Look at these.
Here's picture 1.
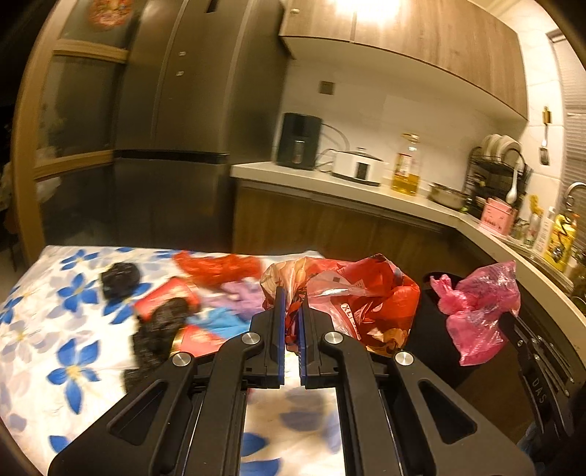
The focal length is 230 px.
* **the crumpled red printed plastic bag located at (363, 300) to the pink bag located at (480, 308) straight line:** 14.8 centimeters
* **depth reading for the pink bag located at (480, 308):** 15.3 centimeters
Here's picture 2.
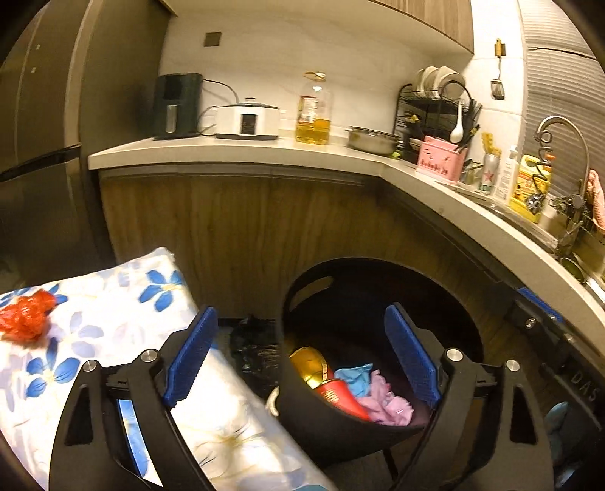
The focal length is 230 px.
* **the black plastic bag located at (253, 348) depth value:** 77.2 centimeters
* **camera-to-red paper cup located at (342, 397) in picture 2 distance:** 22.9 centimeters
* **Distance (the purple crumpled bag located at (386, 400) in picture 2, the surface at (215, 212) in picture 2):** 67.0 centimeters
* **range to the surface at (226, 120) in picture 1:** 73.5 centimeters
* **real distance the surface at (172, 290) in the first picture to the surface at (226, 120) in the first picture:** 69.7 centimeters
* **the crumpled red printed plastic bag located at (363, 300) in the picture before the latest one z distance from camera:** 12.1 centimeters
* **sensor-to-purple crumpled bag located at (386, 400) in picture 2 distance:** 27.5 centimeters
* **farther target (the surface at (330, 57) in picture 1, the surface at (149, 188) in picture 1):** the surface at (330, 57) in picture 1
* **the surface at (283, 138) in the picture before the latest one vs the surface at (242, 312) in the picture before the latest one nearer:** the surface at (242, 312) in the picture before the latest one
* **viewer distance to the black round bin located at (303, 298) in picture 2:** 29.8 centimeters
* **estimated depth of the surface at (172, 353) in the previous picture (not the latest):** 17.7 centimeters
